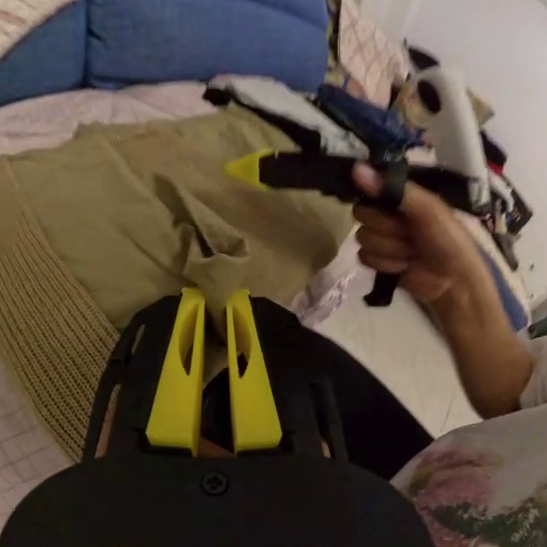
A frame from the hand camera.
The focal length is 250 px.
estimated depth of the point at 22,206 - 276 mm
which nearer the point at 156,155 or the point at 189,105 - The point at 156,155
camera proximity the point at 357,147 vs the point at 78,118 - The point at 78,118
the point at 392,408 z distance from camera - 447 mm
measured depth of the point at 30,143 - 435 mm
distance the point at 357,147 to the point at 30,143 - 1232 mm
